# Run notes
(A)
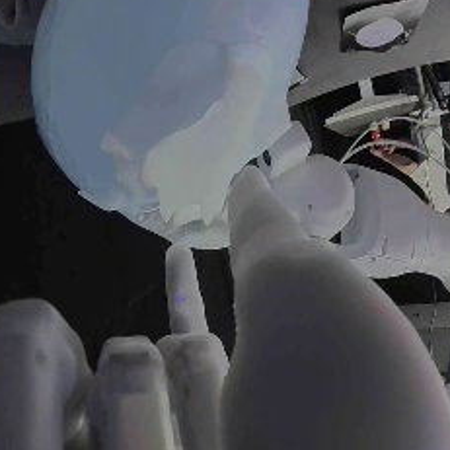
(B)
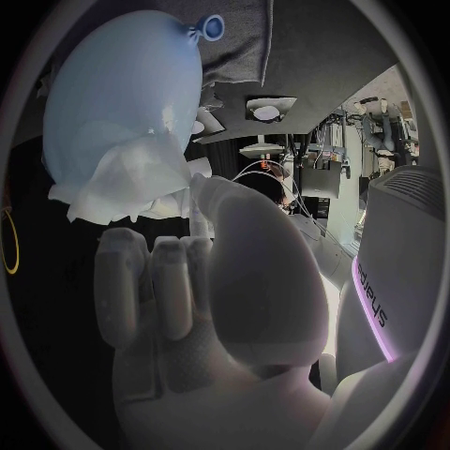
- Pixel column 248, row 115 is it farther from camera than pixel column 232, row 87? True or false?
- true
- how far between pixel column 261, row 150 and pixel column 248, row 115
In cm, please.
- Between pixel column 261, row 150 and pixel column 248, row 115, the distance is 119.3 centimeters.
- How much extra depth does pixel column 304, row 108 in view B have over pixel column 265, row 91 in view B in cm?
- The distance from the camera to pixel column 304, row 108 in view B exceeds that to pixel column 265, row 91 in view B by 4.2 centimeters.
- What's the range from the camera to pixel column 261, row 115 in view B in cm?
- Pixel column 261, row 115 in view B sits 34.6 centimeters from the camera.
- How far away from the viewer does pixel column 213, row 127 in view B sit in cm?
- The camera depth at pixel column 213, row 127 in view B is 40.6 centimeters.
